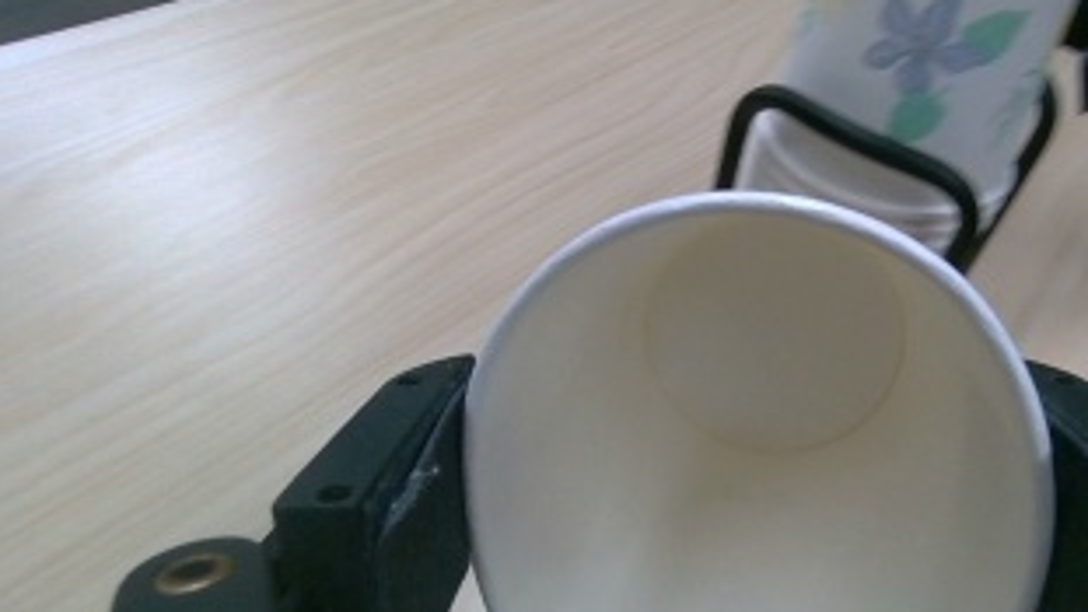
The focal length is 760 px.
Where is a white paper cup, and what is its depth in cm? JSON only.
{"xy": [760, 470], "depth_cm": 13.2}
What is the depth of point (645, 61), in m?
0.448
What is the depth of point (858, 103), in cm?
17.9
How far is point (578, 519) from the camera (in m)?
0.102
